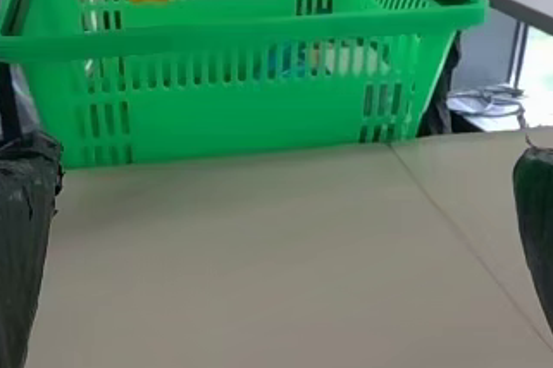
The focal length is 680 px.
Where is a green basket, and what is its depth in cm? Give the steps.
Position in the image: (112, 76)
Opposite edges: (4, 61), (453, 35)
Size in the image = √((453 - 4)² + (61 - 35)²) = 450 px
Actual size ≈ 34.2 cm
Distance from the camera = focal length · actual size / size in the image = 680 · 34.2 / 450 = 51.7 cm
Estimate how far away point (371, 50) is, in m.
0.537
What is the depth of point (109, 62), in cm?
49.5
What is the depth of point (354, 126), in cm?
58.3
